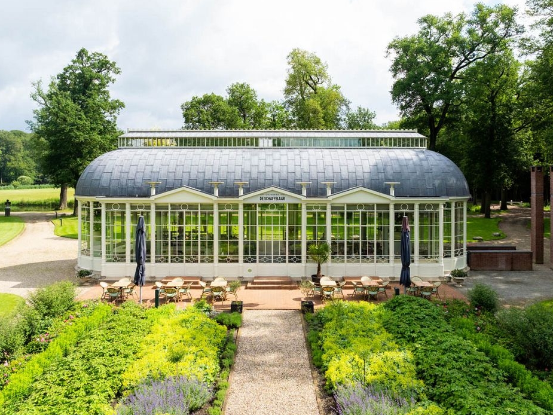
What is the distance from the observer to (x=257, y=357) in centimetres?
1279

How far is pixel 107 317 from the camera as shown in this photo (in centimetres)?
1495

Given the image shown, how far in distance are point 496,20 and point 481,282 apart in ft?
107

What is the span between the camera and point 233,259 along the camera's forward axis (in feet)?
73.7

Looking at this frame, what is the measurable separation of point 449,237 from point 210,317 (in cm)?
1493

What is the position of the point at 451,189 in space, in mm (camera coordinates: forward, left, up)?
(23174, -9930, 1032)

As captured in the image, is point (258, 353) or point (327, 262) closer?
point (258, 353)

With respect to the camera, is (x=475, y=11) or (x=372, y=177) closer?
(x=372, y=177)

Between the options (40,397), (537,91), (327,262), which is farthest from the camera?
(537,91)

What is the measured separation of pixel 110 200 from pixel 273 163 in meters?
9.30

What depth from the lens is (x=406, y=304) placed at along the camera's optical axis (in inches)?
622

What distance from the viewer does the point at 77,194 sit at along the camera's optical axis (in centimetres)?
2351

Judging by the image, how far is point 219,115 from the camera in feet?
183

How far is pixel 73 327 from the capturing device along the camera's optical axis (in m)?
13.3

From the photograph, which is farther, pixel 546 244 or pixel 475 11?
pixel 475 11

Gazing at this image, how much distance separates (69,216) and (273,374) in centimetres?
4653

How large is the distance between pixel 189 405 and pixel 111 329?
5.36m

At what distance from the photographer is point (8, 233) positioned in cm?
3810

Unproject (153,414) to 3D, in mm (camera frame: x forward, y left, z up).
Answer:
(8773, 2670, -4491)

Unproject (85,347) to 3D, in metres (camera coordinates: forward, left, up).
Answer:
(11.79, 5.55, -4.06)

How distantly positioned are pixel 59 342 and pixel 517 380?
497 inches

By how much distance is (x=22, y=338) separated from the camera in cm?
1253

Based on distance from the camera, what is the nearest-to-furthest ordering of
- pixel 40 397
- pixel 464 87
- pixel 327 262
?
1. pixel 40 397
2. pixel 327 262
3. pixel 464 87
